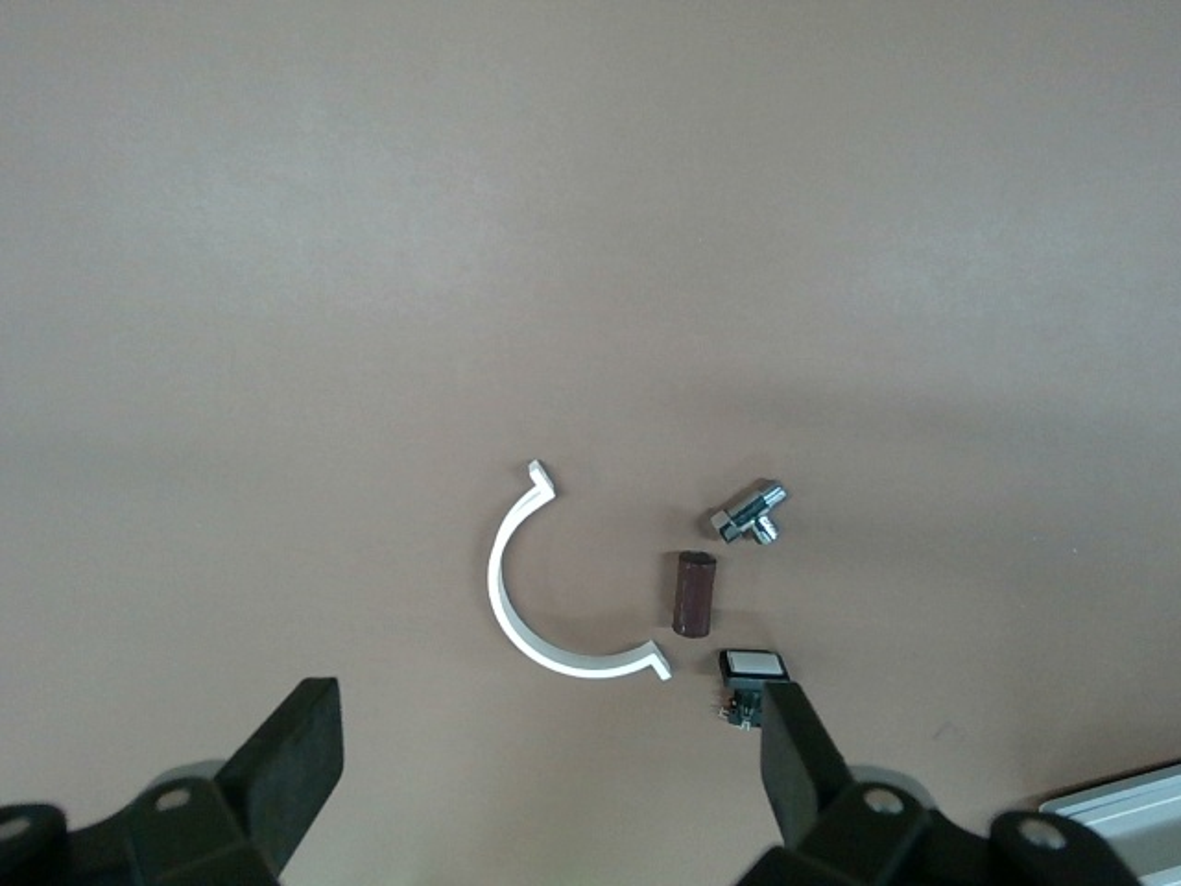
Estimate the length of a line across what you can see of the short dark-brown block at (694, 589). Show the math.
Physical size ≈ 6.6 cm
Opposite edges: (690, 637), (698, 553)
Size in pixels = √((698 - 690)² + (637 - 553)²) = 84 px
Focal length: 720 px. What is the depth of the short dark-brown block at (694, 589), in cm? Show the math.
Depth = focal length · physical size / size in pixels = 720 · 6.6 / 84 = 56.6 cm
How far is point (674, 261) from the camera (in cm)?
51.6
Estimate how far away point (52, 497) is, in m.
0.542
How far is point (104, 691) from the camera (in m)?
0.577
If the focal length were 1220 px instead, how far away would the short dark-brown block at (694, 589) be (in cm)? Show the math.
Depth = focal length · physical size / size in pixels = 1220 · 6.6 / 84 = 95.9 cm
